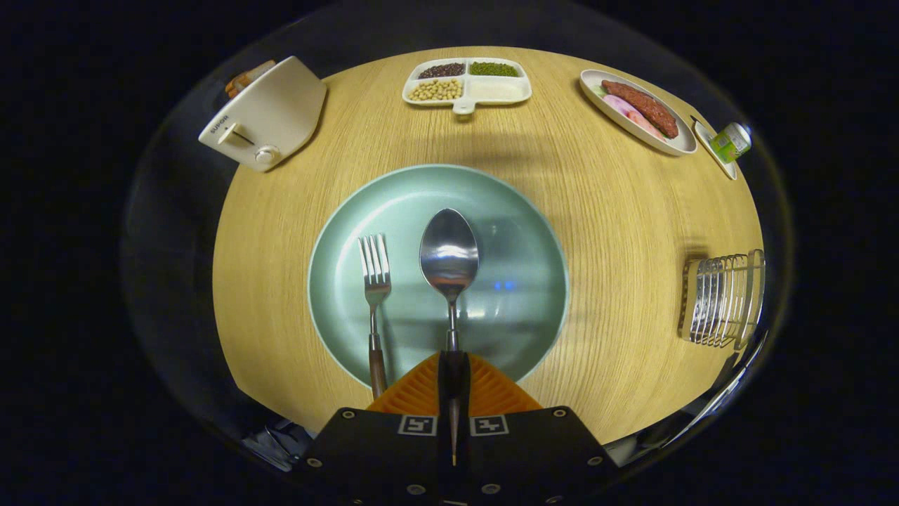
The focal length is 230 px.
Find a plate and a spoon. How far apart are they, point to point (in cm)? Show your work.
Plate: pixel (513, 303), depth ≈ 17.4 cm
Spoon: pixel (447, 251), depth ≈ 16.4 cm
Gap across the image ≈ 6.8 cm
Depth gap = 17.4 - 16.4 = 1.0 cm
Distance = √(gap across the image² + depth gap²) = √(6.8² + 1.0²) = 6.9 cm
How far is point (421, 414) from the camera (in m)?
0.07
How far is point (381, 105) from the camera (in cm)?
23.7
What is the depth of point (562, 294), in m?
0.15
